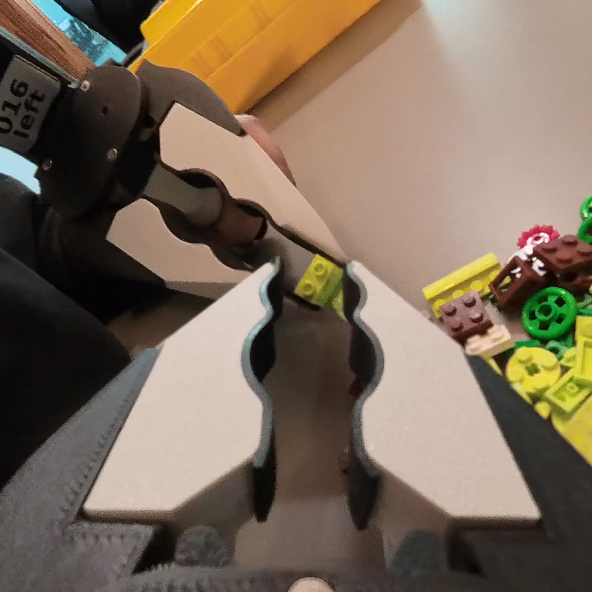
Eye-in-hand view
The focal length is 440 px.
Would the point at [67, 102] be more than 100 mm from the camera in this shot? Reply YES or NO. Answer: YES
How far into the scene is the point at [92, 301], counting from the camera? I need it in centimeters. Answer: 37.2
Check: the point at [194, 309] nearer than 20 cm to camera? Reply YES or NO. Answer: NO
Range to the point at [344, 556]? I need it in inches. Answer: 6.0
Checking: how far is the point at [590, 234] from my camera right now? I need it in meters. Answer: 0.156
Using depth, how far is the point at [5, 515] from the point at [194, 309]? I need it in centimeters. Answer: 24.8
